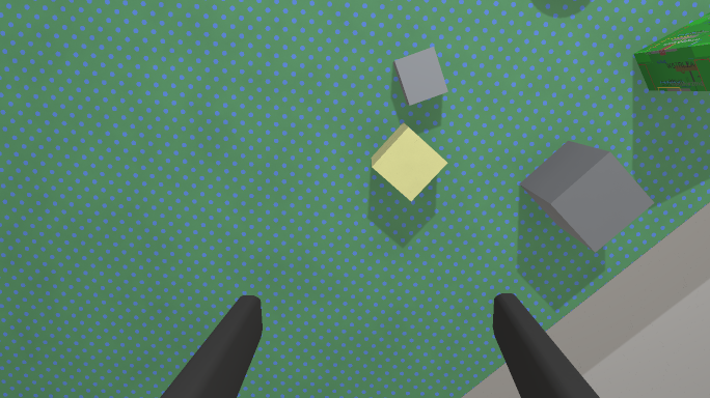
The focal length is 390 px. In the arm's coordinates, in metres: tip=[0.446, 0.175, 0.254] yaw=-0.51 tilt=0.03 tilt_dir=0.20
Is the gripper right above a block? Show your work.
Block: pixel (407, 162)
Going straight down, the gripper lands at: (371, 166)
Offset right in the picture ≈ 0.027 m
Offset up in the picture ≈ 0.012 m
Picture right, in the arm's axes = (cos(yaw), sin(yaw)) = (cos(-0.51), sin(-0.51)) = (0.873, -0.488)
Picture up, in the arm's axes = (-sin(yaw), cos(yaw)) = (0.488, 0.873)
Move = offset right · picture right + offset up · picture up = 0.027 · (0.873, -0.488) + 0.012 · (0.488, 0.873) = (0.029, -0.003) m
New position = tip + move = (0.446, 0.175) + (0.029, -0.003) = (0.475, 0.172) m
Distance to move = √(0.029² + (-0.003)²) = 0.029 m
Lined up (within 0.02 m)? 0.029 ≥ 0.02, so no
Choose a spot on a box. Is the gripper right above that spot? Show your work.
Box: pixel (700, 54)
Going straight down, the gripper lands at: (371, 166)
Offset right in the picture ≈ 0.217 m
Offset up in the picture ≈ 0.085 m
Picture right, in the arm's axes = (cos(yaw), sin(yaw)) = (cos(-0.51), sin(-0.51)) = (0.873, -0.488)
Picture up, in the arm's axes = (-sin(yaw), cos(yaw)) = (0.488, 0.873)
Move = offset right · picture right + offset up · picture up = 0.217 · (0.873, -0.488) + 0.085 · (0.488, 0.873) = (0.231, -0.032) m
New position = tip + move = (0.446, 0.175) + (0.231, -0.032) = (0.677, 0.143) m
Distance to move = √(0.231² + (-0.032)²) = 0.233 m
Lined up (within 0.02 m)? 0.233 ≥ 0.02, so no
